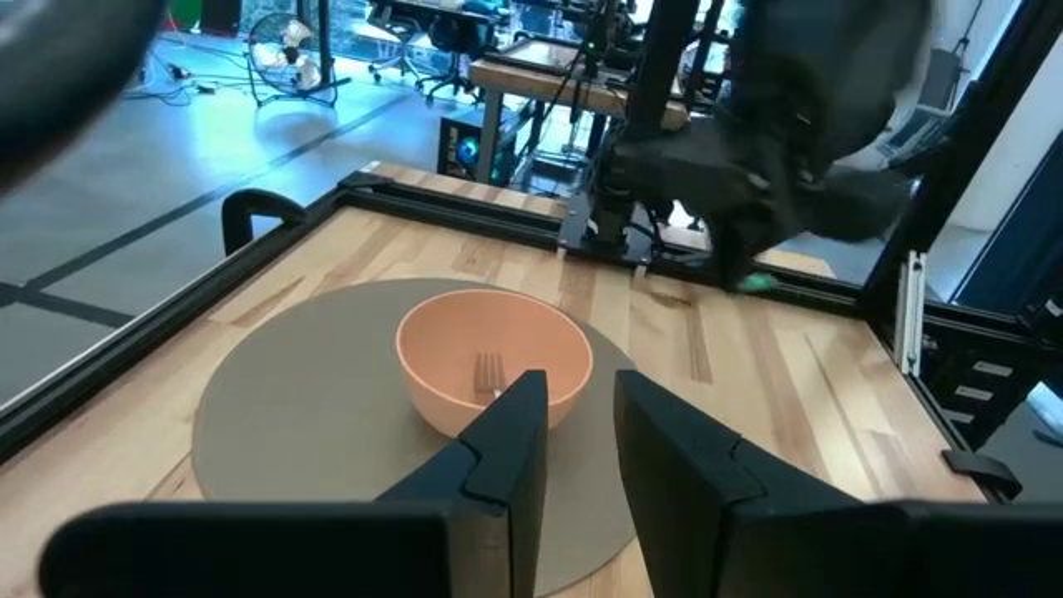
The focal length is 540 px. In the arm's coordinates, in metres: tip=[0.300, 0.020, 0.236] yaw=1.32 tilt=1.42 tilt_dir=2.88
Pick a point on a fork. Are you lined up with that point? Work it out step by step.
Fork: at (489, 374)
Going straight down, the gripper lands: below the picture
Gap right in the picture ~ -0.028 m
Gap up in the picture ~ 0.289 m
Picture right, in the arm's axes = (cos(yaw), sin(yaw)) = (cos(1.32), sin(1.32)) = (0.248, 0.969)
Picture up, in the arm's axes = (-sin(yaw), cos(yaw)) = (-0.969, 0.248)
Move = gap right * picture right + gap up * picture up = -0.028 * (0.248, 0.969) + 0.289 * (-0.969, 0.248) = (-0.287, 0.045) m
Target = tip + move = (0.300, 0.020) + (-0.287, 0.045) = (0.013, 0.065) m
Length of the move = sqrt((-0.287)**2 + 0.045**2) = 0.291 m
Lined up (within 0.02 m)? 0.291 >= 0.02, so no
